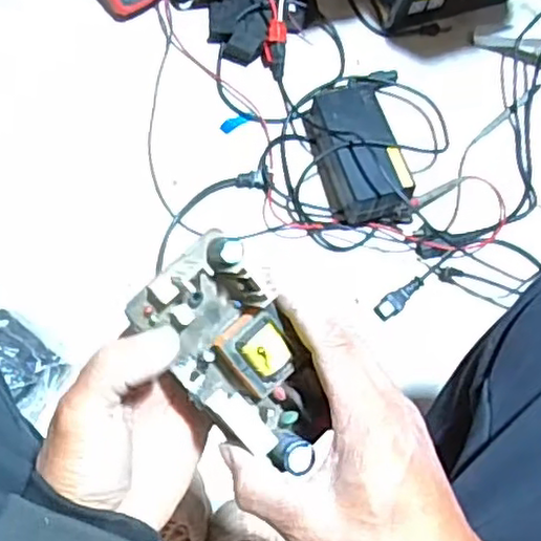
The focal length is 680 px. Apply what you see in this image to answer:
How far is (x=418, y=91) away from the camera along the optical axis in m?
0.91

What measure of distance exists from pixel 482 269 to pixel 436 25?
35.0cm

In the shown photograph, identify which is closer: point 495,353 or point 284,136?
point 495,353

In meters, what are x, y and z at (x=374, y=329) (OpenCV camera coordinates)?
(0.127, 0.072, 0.836)

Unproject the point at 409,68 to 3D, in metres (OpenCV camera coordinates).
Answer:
(0.187, -0.272, 0.932)

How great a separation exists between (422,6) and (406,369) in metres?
0.47

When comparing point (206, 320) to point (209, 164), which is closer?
point (206, 320)

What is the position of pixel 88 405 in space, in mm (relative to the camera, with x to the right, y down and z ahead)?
(-84, 62, 306)

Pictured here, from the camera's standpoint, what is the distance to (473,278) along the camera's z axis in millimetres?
844

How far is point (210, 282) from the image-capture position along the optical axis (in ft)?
1.15

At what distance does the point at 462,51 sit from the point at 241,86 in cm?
31.2

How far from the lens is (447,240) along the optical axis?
2.786ft

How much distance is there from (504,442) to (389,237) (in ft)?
1.51

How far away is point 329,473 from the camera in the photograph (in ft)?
1.04

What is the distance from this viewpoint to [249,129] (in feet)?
2.91

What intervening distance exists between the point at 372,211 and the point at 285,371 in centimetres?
50.2

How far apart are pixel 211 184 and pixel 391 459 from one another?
1.947ft

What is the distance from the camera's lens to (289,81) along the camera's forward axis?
918 millimetres

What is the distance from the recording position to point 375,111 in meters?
0.85

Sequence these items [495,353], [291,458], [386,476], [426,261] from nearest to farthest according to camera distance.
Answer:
1. [386,476]
2. [291,458]
3. [495,353]
4. [426,261]

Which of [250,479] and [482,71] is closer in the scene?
[250,479]

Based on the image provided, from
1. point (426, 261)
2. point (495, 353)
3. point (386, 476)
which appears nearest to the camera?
point (386, 476)

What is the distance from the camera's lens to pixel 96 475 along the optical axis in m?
0.31
